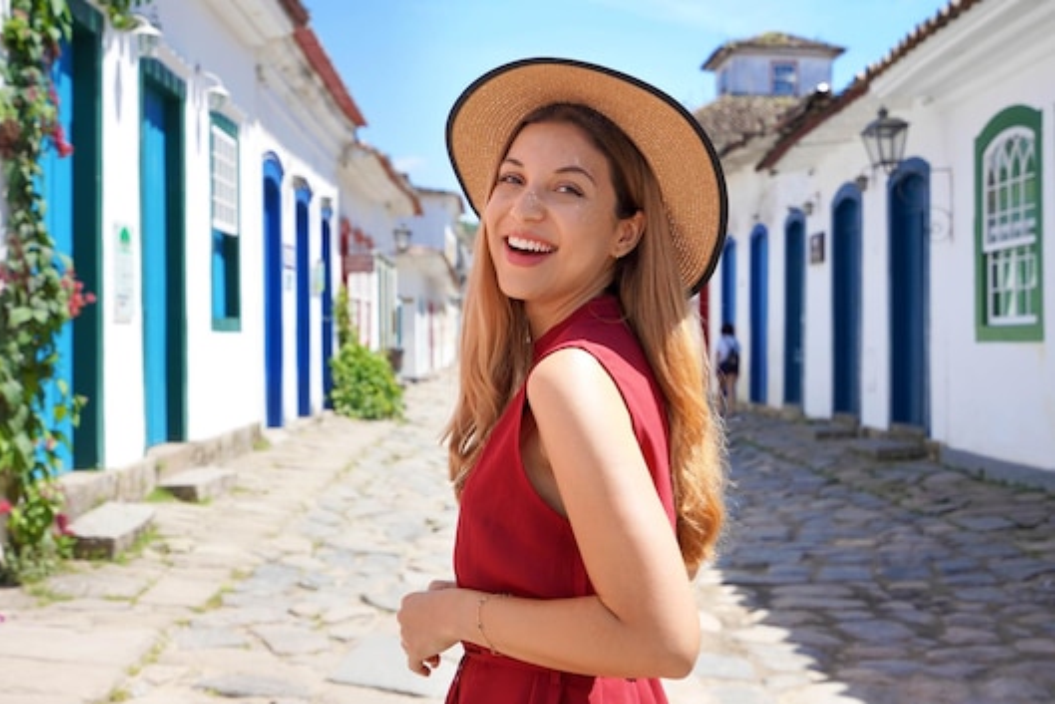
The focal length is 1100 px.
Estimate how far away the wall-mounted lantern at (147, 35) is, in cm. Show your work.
Endpoints: (145, 16), (145, 57)
True span ≈ 27.4 cm
Apparent span = 57 - 16 = 41 px
Distance = focal length × true span / apparent span = 1100 × 27.4 / 41 = 735.1 cm
